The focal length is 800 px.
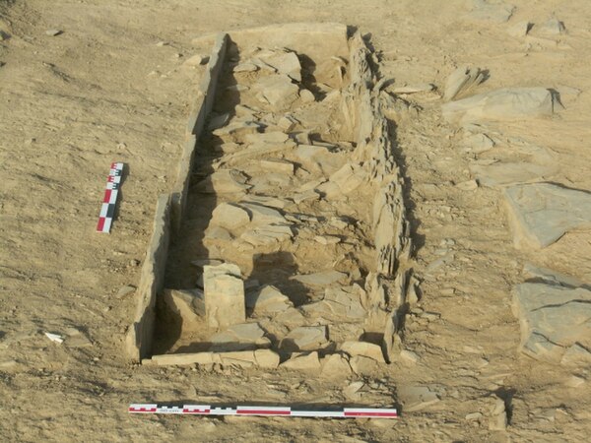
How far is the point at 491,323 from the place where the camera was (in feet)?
19.6

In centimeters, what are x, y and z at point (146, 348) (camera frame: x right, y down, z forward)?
(-114, 96, 607)

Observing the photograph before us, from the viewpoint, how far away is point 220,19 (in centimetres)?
1202

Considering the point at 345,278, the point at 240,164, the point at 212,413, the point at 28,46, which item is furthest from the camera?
the point at 28,46

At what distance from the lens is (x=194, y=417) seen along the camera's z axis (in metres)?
5.29

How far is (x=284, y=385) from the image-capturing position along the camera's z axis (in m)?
5.61

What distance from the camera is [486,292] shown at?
20.4ft

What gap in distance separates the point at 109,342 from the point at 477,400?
278 centimetres

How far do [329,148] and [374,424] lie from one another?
14.2 feet

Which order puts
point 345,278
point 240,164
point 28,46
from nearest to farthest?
point 345,278
point 240,164
point 28,46

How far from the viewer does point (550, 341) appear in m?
5.53

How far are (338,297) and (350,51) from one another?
5318 millimetres

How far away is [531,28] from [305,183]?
4.45 m

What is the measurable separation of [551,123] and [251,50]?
4.48 metres

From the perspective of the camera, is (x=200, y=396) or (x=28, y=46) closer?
(x=200, y=396)

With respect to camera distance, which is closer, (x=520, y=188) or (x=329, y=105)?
(x=520, y=188)

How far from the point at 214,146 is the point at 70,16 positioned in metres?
4.12

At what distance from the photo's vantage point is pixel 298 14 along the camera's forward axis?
470 inches

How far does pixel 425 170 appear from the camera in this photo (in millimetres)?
7887

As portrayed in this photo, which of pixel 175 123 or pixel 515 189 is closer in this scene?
pixel 515 189

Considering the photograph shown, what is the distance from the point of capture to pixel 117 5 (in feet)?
40.1

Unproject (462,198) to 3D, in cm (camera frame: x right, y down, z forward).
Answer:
(156, -22, 745)

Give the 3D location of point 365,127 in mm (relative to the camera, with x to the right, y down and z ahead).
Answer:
(763, -1019, 8633)
